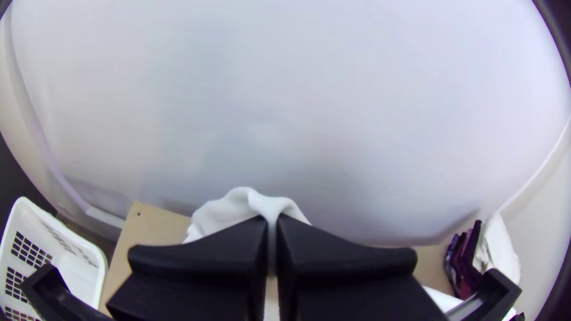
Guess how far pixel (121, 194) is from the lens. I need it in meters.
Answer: 0.454 m from the camera.
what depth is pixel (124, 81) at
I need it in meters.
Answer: It's 0.216 m away.
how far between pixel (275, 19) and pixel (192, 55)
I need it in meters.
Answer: approx 0.102 m
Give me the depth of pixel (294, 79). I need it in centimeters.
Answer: About 22.5 cm.
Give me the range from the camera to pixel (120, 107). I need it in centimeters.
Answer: 24.9 cm or so.
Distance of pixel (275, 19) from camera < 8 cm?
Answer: No
